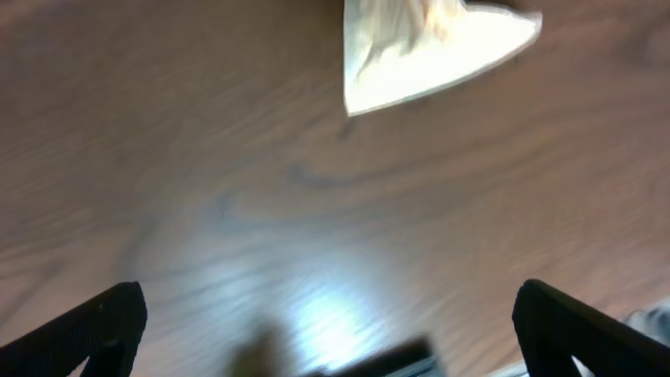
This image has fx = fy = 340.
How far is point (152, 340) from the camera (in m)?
0.302
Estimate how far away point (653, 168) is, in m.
0.309
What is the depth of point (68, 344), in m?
0.066
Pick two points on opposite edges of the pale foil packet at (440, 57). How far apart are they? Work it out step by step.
True size ~ 14.2 cm
Edges: (344, 57), (510, 57)
Size in the image = 510 - 344 = 166 px
